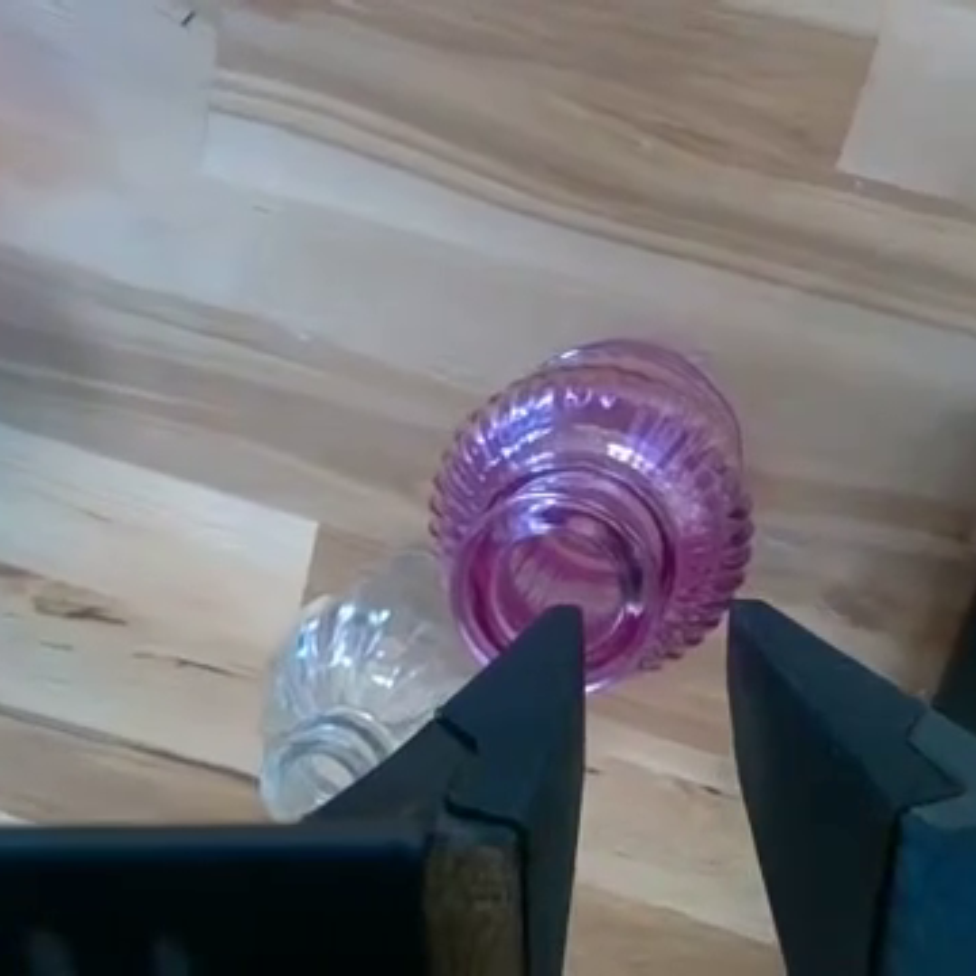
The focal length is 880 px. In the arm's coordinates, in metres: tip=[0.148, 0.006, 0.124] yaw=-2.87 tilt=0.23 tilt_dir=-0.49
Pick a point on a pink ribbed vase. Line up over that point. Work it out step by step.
Pink ribbed vase: pixel (589, 508)
Going straight down, the gripper lands at: (672, 593)
Error right in the image ≈ -0.013 m
Error up in the image ≈ 0.010 m
Image right, in the arm's axes = (cos(yaw), sin(yaw)) = (cos(-2.87), sin(-2.87)) = (-0.963, -0.268)
Image up, in the arm's axes = (-sin(yaw), cos(yaw)) = (0.268, -0.963)
Move = error right × image right + error up × image up = -0.013 × (-0.963, -0.268) + 0.010 × (0.268, -0.963) = (0.015, -0.006) m
New position = tip + move = (0.148, 0.006) + (0.015, -0.006) = (0.163, 0.000) m
Distance to move = √(0.015² + (-0.006)²) = 0.016 m
Lined up before moving (within 0.02 m)? 0.016 < 0.02, so yes
